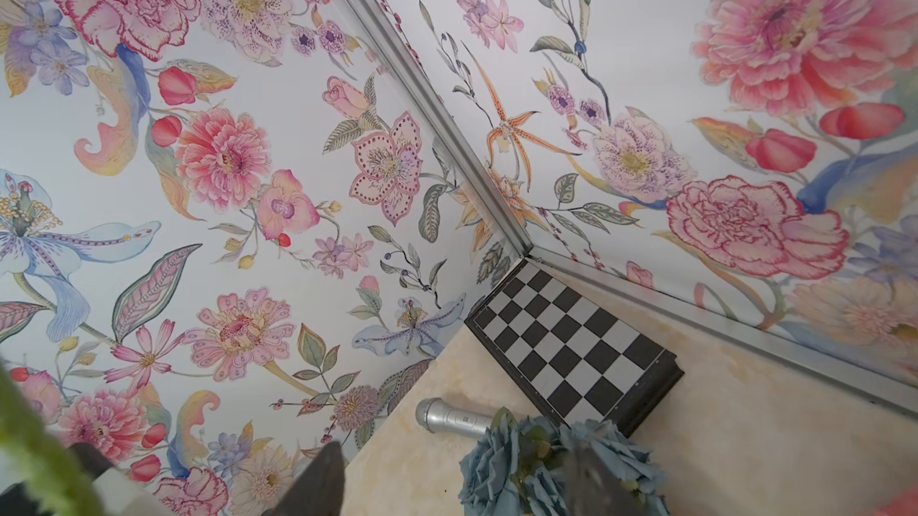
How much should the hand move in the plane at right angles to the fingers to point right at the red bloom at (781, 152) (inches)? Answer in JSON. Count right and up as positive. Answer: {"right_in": 9.8, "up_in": 0.6}
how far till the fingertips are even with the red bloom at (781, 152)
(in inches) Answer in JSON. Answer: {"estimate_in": 9.3}
